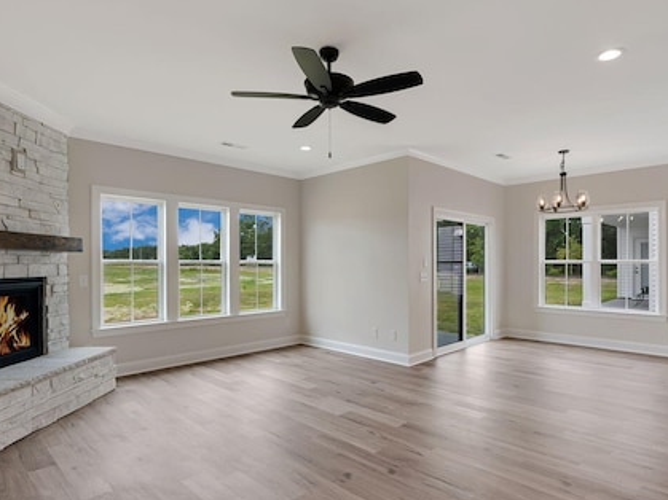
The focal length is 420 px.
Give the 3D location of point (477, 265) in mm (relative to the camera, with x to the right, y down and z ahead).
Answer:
(2464, 272, 7077)

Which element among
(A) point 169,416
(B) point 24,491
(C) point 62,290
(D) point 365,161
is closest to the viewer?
(B) point 24,491

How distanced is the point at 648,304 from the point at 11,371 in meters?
7.80

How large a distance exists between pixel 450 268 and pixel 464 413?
309 cm

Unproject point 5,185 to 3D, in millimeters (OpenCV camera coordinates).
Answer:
(-2912, -566, 3800)

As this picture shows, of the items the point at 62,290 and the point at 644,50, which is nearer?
the point at 644,50

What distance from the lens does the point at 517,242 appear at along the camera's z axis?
7.36 m

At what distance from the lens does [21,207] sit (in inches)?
157

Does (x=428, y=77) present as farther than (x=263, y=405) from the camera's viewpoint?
No

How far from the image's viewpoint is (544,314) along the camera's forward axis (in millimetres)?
7031

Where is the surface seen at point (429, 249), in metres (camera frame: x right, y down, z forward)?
(1.34, 0.00, 5.77)

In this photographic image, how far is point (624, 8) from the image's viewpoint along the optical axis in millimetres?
2403

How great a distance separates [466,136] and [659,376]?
362 centimetres

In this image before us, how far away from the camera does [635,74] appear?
3226 mm

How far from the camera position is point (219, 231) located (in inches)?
240

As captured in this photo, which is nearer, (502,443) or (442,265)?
(502,443)

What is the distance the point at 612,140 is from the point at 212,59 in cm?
471

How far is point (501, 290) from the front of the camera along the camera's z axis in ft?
24.3

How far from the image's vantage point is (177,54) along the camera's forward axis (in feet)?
9.95

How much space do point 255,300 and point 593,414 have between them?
4556 millimetres

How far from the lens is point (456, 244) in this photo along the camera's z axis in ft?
21.5

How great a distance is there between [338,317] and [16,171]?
4.21 meters

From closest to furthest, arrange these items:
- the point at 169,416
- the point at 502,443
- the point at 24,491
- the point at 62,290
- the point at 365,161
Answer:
1. the point at 24,491
2. the point at 502,443
3. the point at 169,416
4. the point at 62,290
5. the point at 365,161
